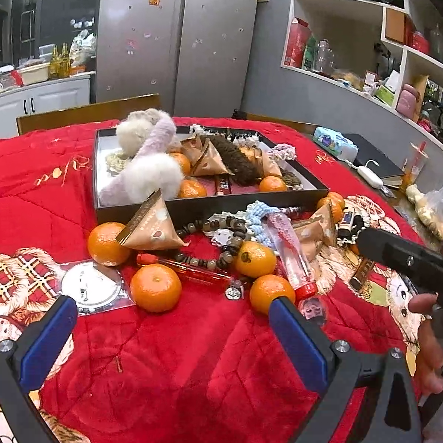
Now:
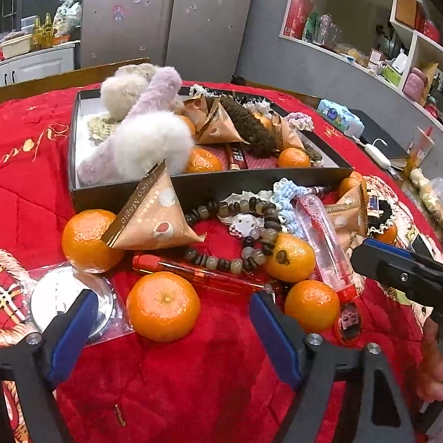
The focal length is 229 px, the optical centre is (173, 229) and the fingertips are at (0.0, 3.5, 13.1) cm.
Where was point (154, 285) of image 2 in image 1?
[149, 270]
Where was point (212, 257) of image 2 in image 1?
[195, 258]
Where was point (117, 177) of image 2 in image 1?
[128, 201]
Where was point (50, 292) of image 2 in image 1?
[76, 277]
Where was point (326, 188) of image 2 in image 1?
[301, 208]
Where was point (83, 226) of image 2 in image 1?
[103, 232]
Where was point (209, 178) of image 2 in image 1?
[196, 202]
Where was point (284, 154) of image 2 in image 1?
[264, 182]
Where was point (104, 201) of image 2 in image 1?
[118, 216]
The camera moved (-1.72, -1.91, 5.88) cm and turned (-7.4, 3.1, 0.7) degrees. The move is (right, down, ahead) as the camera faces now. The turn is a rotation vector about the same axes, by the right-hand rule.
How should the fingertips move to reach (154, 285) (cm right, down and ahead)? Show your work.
Match in image 1: (149, 270)
Lens distortion: small
Corrected for the turn = (149, 270) rotated by (7.4, -3.1, -0.7) degrees = (137, 241)
Parallax in y = 241 - 285 = -44 px
Pixels from centre = 241 - 229 = 12 px
Depth = (focal length * move down - pixels from centre * move ahead) / parallax = (229 * (-1.91) - 12 * 5.88) / (-44) = (-437.39 - 70.56) / (-44) = -507.95 / (-44) = 11.5 cm
Right of the camera = (x - centre x) * depth / focal length = (154 - 173) * 11.5 / 229 = -1.0 cm
Down from the camera = (y - centre y) * depth / focal length = (285 - 229) * 11.5 / 229 = 2.8 cm
From the fingertips = (right, down, depth) - fingertips = (-1.0, 2.8, 11.5) - (0.0, 3.5, 13.1) = (-1.0, -0.7, -1.6) cm
Would closing now pinch that exact spot? maybe
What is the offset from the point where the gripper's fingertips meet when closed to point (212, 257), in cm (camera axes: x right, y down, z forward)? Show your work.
Match in image 1: (195, 258)
Lens distortion: small
Corrected for the turn = (195, 258) rotated by (7.4, -3.1, -0.7) degrees = (183, 228)
Parallax in x = 183 - 212 = -29 px
Pixels from centre = 183 - 173 = 10 px
Depth = (focal length * move right - pixels from centre * move ahead) / parallax = (229 * (-1.72) - 10 * 5.88) / (-29) = (-393.88 - 58.8) / (-29) = -452.68 / (-29) = 15.6 cm
Right of the camera = (x - centre x) * depth / focal length = (212 - 173) * 15.6 / 229 = 2.7 cm
Down from the camera = (y - centre y) * depth / focal length = (257 - 229) * 15.6 / 229 = 1.9 cm
From the fingertips = (right, down, depth) - fingertips = (2.7, 1.9, 15.6) - (0.0, 3.5, 13.1) = (2.7, -1.6, 2.5) cm
Would closing now pinch that exact spot? no
